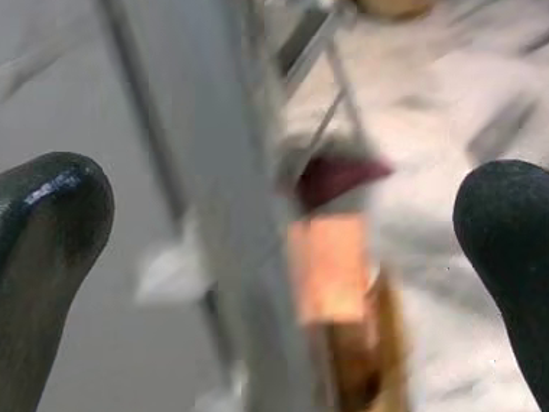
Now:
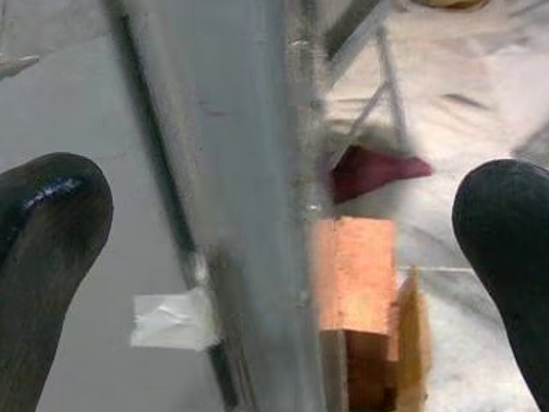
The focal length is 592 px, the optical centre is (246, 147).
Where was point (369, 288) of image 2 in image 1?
[342, 280]
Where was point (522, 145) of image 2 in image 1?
[473, 139]
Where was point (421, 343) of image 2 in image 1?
[397, 331]
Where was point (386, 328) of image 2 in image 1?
[361, 316]
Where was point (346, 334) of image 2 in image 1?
[328, 328]
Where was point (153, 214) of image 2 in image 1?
[145, 179]
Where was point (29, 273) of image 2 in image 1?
on the gripper
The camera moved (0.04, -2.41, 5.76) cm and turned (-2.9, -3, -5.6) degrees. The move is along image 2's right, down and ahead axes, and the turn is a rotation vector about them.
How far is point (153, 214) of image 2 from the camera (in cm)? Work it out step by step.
In image 1: (145, 179)
Lens distortion: small
Corrected for the turn = (145, 179) rotated by (2.9, 3, 5.6) degrees = (176, 141)
Disparity in y = 141 - 214 = -73 px
Pixels from centre = 141 - 147 = -6 px
Depth = (focal length · move down - pixels from centre · move ahead) / disparity = (592 · (-2.41) - (-6) · 5.76) / (-73) = (-1426.72 - (-34.56)) / (-73) = -1392.16 / (-73) = 19.1 cm
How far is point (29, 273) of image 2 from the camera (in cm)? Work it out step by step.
In image 1: it moves with the camera, so can't triangulate
Depth ≈ 7.4 cm
